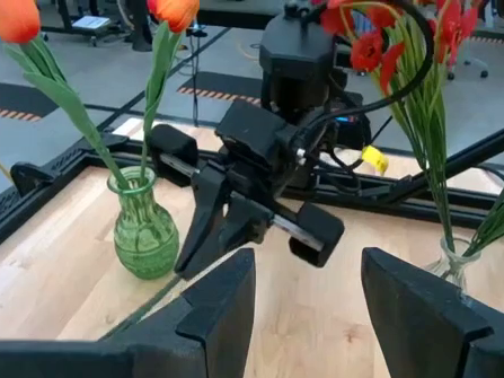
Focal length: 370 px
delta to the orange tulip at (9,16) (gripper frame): Left: 176 millimeters, up: 90 millimeters and forward: 155 millimeters.
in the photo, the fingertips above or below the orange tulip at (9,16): Below.
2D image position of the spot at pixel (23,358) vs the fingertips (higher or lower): Lower.
